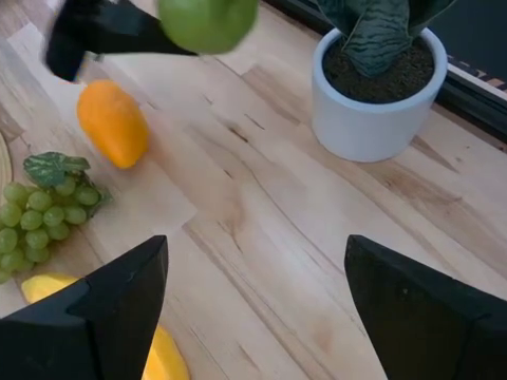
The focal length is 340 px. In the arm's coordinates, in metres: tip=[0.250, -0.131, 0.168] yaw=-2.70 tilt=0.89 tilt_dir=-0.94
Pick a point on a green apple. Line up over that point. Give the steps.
Green apple: at (207, 25)
Going straight down, the gripper lands at: (293, 326)
Error right in the picture: about -0.026 m
Error up in the picture: about 0.142 m
Picture right, in the arm's axes = (cos(yaw), sin(yaw)) = (cos(-2.70), sin(-2.70)) = (-0.904, -0.427)
Picture up, in the arm's axes = (-sin(yaw), cos(yaw)) = (0.427, -0.904)
Move = error right * picture right + error up * picture up = -0.026 * (-0.904, -0.427) + 0.142 * (0.427, -0.904) = (0.084, -0.117) m
New position = tip + move = (0.250, -0.131) + (0.084, -0.117) = (0.334, -0.248) m
Length of the move = sqrt(0.084^2 + (-0.117)^2) = 0.144 m
Lined up before the move (within 0.02 m)? 0.144 >= 0.02, so no
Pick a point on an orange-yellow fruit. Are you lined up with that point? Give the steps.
Orange-yellow fruit: at (111, 117)
Going straight down, the gripper lands at: (293, 326)
Error right in the picture: about -0.145 m
Error up in the picture: about 0.177 m
Picture right, in the arm's axes = (cos(yaw), sin(yaw)) = (cos(-2.70), sin(-2.70)) = (-0.904, -0.427)
Picture up, in the arm's axes = (-sin(yaw), cos(yaw)) = (0.427, -0.904)
Move = error right * picture right + error up * picture up = -0.145 * (-0.904, -0.427) + 0.177 * (0.427, -0.904) = (0.207, -0.098) m
New position = tip + move = (0.250, -0.131) + (0.207, -0.098) = (0.457, -0.229) m
Length of the move = sqrt(0.207^2 + (-0.098)^2) = 0.229 m
Lined up (within 0.02 m)? 0.229 >= 0.02, so no
